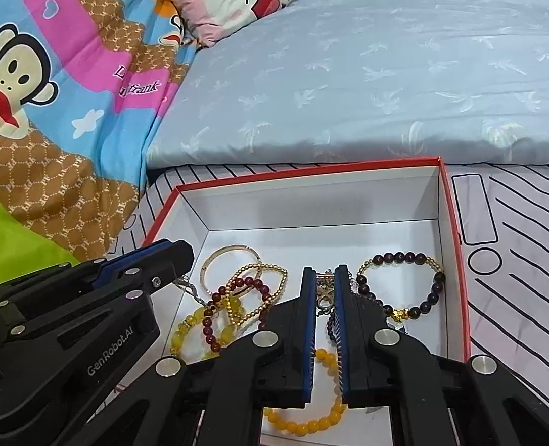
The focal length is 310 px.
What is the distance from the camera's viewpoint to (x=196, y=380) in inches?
2.89

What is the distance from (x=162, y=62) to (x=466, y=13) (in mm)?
619

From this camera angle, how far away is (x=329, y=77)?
37.8 cm

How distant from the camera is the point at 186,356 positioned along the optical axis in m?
0.233

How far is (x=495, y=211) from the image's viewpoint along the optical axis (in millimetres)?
207

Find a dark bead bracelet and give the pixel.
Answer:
(401, 260)

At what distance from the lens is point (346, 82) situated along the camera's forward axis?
353 millimetres

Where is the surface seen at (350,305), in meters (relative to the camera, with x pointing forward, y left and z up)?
(0.093, -0.023, -0.026)

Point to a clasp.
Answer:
(325, 295)

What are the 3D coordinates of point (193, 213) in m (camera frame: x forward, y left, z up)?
(0.301, 0.079, 0.008)

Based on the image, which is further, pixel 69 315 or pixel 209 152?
pixel 209 152

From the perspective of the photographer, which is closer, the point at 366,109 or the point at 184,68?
the point at 366,109

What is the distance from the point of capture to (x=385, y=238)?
23.7cm

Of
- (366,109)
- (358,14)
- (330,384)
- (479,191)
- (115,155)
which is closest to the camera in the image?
(330,384)

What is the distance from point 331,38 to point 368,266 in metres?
0.441

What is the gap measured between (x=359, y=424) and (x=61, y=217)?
0.452 meters

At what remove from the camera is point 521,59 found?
0.894 feet

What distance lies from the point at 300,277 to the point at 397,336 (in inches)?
6.73

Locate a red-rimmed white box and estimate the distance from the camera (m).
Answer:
(451, 215), 0.159 m

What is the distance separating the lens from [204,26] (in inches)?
27.79
